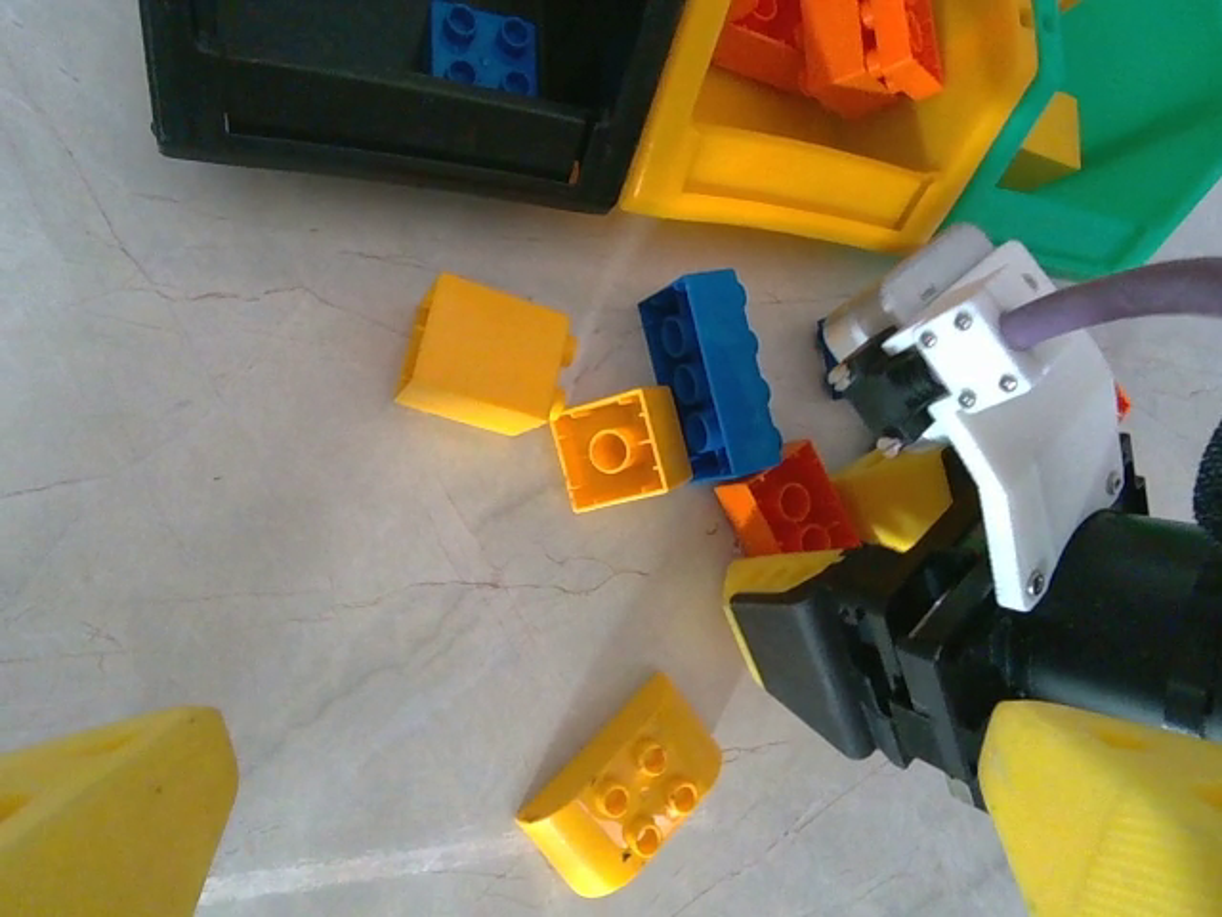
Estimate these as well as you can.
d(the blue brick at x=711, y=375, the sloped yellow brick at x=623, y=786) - 12.4cm
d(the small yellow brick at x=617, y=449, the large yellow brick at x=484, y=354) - 5.3cm
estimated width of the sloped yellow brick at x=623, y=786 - 3.6cm
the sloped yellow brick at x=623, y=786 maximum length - 6.1cm
